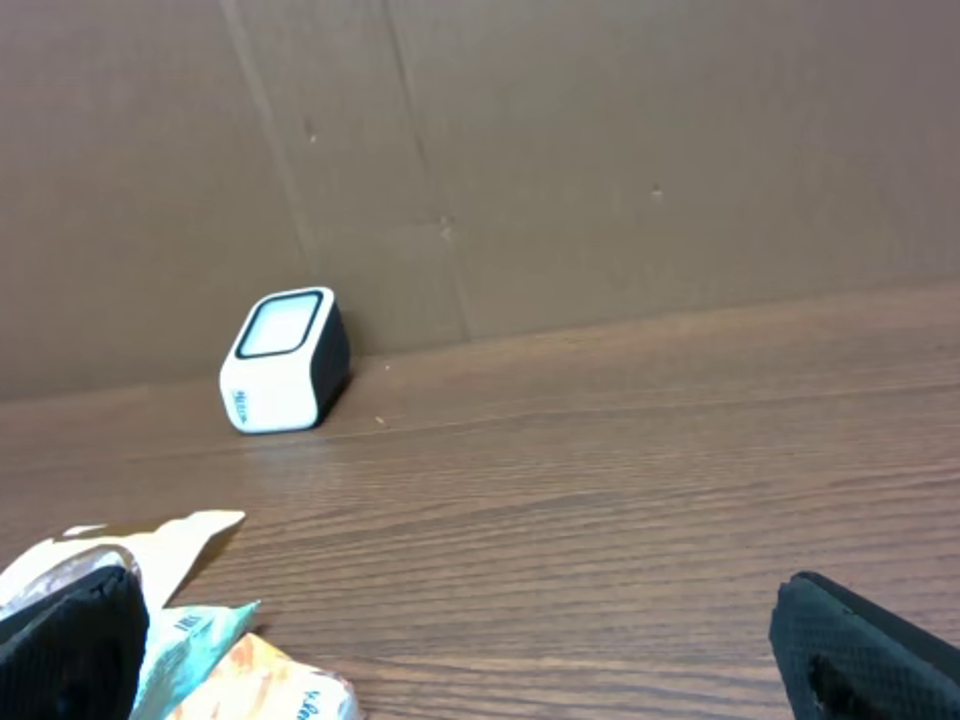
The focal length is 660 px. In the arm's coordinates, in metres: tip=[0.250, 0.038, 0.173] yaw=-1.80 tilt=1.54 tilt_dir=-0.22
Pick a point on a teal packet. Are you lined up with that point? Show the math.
Teal packet: pixel (195, 634)
Going straight down, the gripper lands: below the picture
Error right in the picture ≈ -0.184 m
Error up in the picture ≈ 0.172 m
Picture right, in the arm's axes = (cos(yaw), sin(yaw)) = (cos(-1.80), sin(-1.80)) = (-0.227, -0.974)
Picture up, in the arm's axes = (-sin(yaw), cos(yaw)) = (0.974, -0.227)
Move = error right × picture right + error up × picture up = -0.184 × (-0.227, -0.974) + 0.172 × (0.974, -0.227) = (0.209, 0.140) m
Target = tip + move = (0.250, 0.038) + (0.209, 0.140) = (0.459, 0.178) m
Length of the move = √(0.209² + 0.140²) = 0.252 m
Lined up (within 0.02 m)? 0.252 ≥ 0.02, so no
